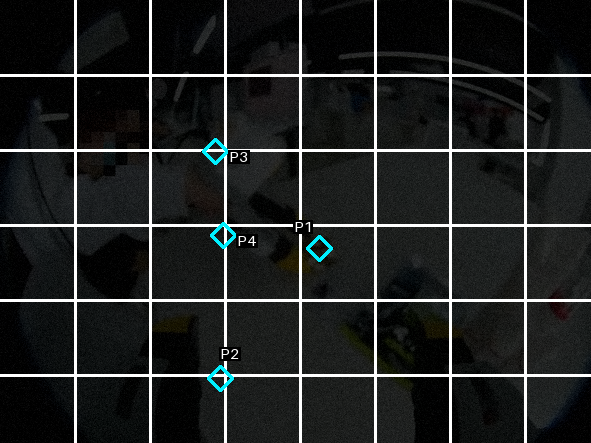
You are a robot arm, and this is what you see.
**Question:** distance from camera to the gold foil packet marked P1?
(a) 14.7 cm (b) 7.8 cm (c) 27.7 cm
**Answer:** (c)

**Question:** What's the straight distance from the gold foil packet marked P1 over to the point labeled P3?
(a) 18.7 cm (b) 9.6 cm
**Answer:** (a)

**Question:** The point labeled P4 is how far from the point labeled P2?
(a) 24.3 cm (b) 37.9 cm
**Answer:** (a)

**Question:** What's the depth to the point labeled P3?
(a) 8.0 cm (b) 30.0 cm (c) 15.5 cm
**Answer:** (c)

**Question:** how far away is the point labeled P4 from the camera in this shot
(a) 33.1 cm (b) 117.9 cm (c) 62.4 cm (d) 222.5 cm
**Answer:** (a)

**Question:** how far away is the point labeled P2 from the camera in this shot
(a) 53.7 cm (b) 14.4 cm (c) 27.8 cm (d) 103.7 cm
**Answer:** (b)

